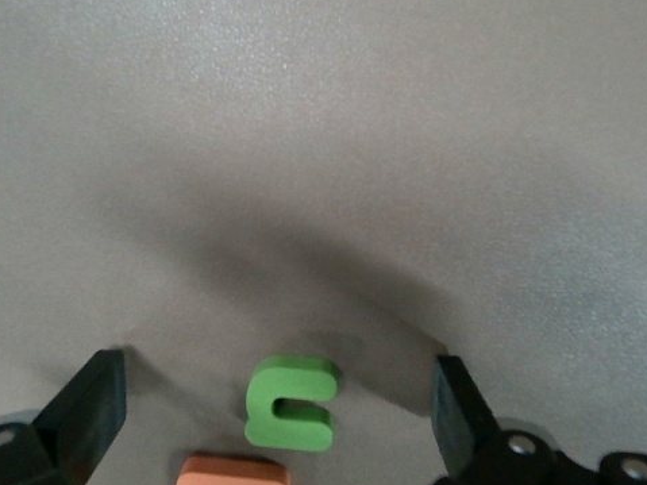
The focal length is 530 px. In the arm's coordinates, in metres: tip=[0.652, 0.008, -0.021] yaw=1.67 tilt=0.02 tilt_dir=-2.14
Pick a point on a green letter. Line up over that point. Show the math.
Green letter: at (291, 403)
Spot straight below the gripper: (279, 379)
Error right in the picture ≈ 0.005 m
Error up in the picture ≈ 0.000 m
Picture right, in the arm's axes = (cos(yaw), sin(yaw)) = (cos(1.67), sin(1.67)) = (-0.099, 0.995)
Picture up, in the arm's axes = (-sin(yaw), cos(yaw)) = (-0.995, -0.099)
Move = error right × picture right + error up × picture up = 0.005 × (-0.099, 0.995) + 0.000 × (-0.995, -0.099) = (0.000, 0.005) m
New position = tip + move = (0.652, 0.008) + (0.000, 0.005) = (0.652, 0.013) m
Distance to move = √(0.000² + 0.005²) = 0.005 m
Lined up already (within 0.02 m)? 0.005 < 0.02, so yes
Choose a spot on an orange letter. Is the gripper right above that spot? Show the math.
Orange letter: at (234, 478)
Spot straight below the gripper: (279, 379)
Error right in the picture ≈ -0.011 m
Error up in the picture ≈ -0.019 m
Picture right, in the arm's axes = (cos(yaw), sin(yaw)) = (cos(1.67), sin(1.67)) = (-0.099, 0.995)
Picture up, in the arm's axes = (-sin(yaw), cos(yaw)) = (-0.995, -0.099)
Move = error right × picture right + error up × picture up = -0.011 × (-0.099, 0.995) + (-0.019) × (-0.995, -0.099) = (0.020, -0.009) m
New position = tip + move = (0.652, 0.008) + (0.020, -0.009) = (0.672, -0.001) m
Distance to move = √(0.020² + (-0.009)²) = 0.022 m
Lined up (within 0.02 m)? 0.022 ≥ 0.02, so no
